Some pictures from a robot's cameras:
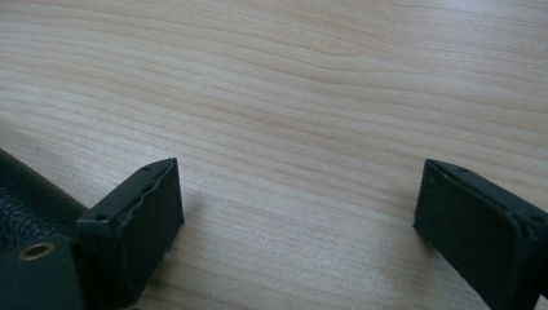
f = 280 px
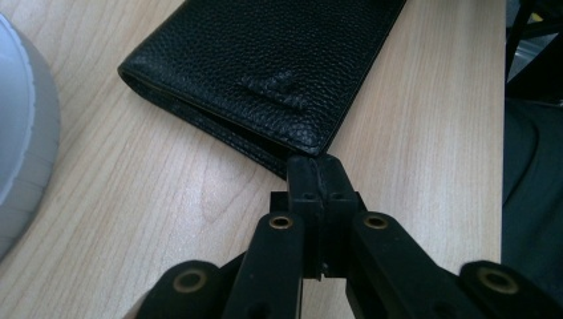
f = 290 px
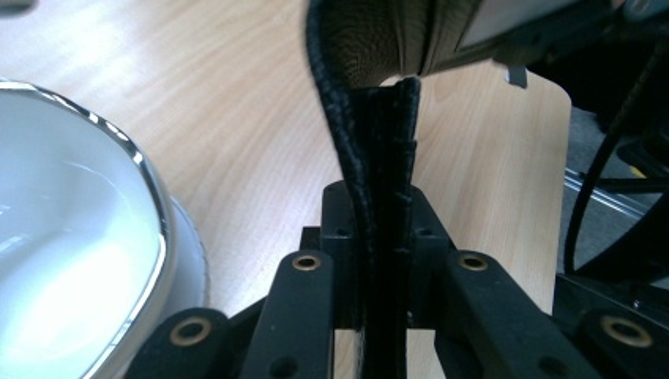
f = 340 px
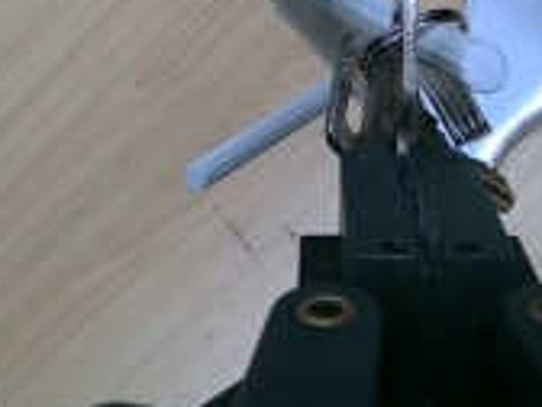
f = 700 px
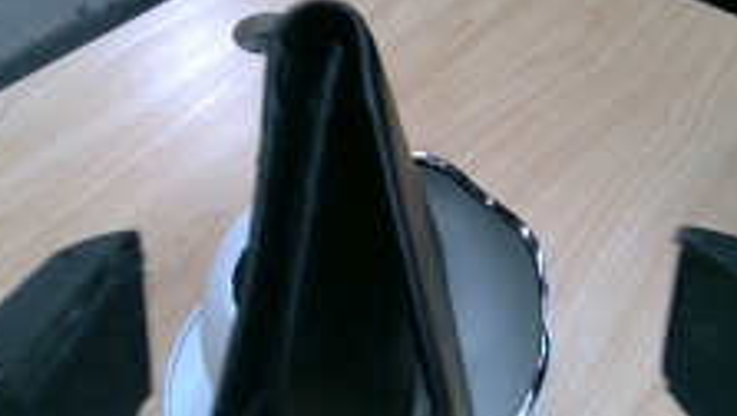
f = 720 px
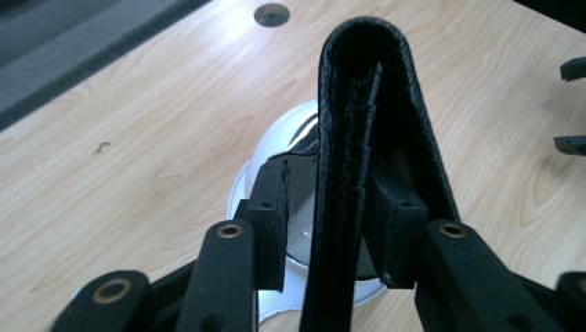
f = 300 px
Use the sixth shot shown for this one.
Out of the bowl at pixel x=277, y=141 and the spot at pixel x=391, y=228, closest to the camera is the spot at pixel x=391, y=228.
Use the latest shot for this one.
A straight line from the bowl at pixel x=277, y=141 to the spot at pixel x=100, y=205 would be 0.209 m long.
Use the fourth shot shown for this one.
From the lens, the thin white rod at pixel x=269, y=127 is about 0.176 m away.
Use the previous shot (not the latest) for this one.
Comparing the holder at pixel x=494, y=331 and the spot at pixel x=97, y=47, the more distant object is the spot at pixel x=97, y=47.
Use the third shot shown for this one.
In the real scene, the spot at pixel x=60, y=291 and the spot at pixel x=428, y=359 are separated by 0.207 m, point to point.
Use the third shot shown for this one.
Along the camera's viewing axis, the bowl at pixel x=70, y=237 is 0.187 m out.
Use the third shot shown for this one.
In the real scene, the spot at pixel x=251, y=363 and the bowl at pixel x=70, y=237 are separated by 0.192 m, point to point.
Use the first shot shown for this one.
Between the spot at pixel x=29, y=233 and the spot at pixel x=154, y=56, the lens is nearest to the spot at pixel x=29, y=233.
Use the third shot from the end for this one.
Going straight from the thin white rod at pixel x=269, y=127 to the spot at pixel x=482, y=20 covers 0.171 m.
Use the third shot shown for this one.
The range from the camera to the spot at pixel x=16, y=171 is 0.160 m.
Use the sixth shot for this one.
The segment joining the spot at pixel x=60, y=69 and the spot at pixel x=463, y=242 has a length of 1.406 m.
